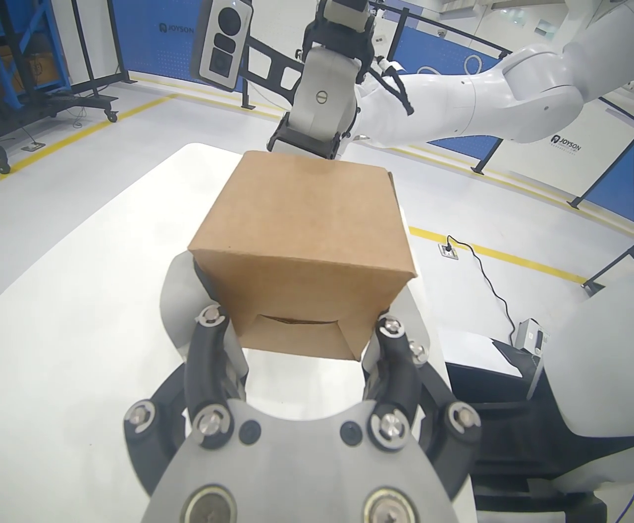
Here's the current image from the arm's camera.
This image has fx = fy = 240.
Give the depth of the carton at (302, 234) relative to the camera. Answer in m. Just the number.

0.1

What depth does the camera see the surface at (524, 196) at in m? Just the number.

2.5

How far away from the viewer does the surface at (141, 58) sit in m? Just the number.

2.5

